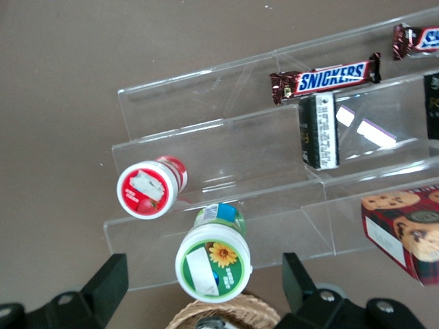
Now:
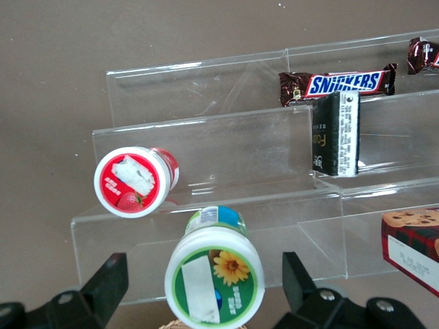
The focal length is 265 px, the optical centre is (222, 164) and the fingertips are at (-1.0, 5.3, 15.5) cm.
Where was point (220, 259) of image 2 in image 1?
[213, 248]
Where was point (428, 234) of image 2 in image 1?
[391, 215]
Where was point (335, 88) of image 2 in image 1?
[323, 83]
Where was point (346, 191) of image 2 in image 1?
[328, 181]
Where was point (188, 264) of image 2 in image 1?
[191, 254]
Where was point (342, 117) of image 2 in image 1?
[320, 117]
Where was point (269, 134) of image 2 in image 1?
[263, 134]
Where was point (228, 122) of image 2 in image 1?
[224, 127]
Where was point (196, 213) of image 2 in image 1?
[201, 210]
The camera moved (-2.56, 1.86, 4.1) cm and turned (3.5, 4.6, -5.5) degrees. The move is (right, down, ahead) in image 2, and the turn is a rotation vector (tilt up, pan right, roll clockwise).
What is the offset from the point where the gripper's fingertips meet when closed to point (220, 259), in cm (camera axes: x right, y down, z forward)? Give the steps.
In image 1: (213, 248)
Lens distortion: small
Without the rotation = (213, 248) rotated by (-3.5, -4.6, 5.5) degrees = (182, 265)
Parallax in x = 182 - 220 = -38 px
Pixels from centre = 182 - 222 = -40 px
Depth = (focal length × move right - pixels from centre × move ahead) / parallax = (265 × (-2.56) - (-40) × 4.1) / (-38) = (-678.4 - (-164)) / (-38) = -514.4 / (-38) = 13.5 cm
Right of the camera = (x - centre x) × depth / focal length = (220 - 222) × 13.5 / 265 = -0.1 cm
Down from the camera = (y - centre y) × depth / focal length = (259 - 164) × 13.5 / 265 = 4.8 cm
Offset = (right, down, depth) - fingertips = (-0.1, 4.8, 13.5) - (-1.0, 5.3, 15.5) = (0.9, -0.5, -2.0) cm
Would the fingertips close on that exact spot? yes
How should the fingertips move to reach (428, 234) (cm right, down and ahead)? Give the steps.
In image 1: (391, 215)
Lens distortion: small
Without the rotation = (391, 215) rotated by (-3.5, -4.6, 5.5) degrees = (359, 244)
Parallax in x = 359 - 428 = -69 px
Pixels from centre = 359 - 222 = 137 px
Depth = (focal length × move right - pixels from centre × move ahead) / parallax = (265 × (-2.56) - 137 × 4.1) / (-69) = (-678.4 - 561.7) / (-69) = -1240.1 / (-69) = 18.0 cm
Right of the camera = (x - centre x) × depth / focal length = (428 - 222) × 18.0 / 265 = 14.0 cm
Down from the camera = (y - centre y) × depth / focal length = (234 - 164) × 18.0 / 265 = 4.8 cm
Offset = (right, down, depth) - fingertips = (14.0, 4.8, 18.0) - (-1.0, 5.3, 15.5) = (15.0, -0.5, 2.5) cm
Would the fingertips close on that exact spot? no
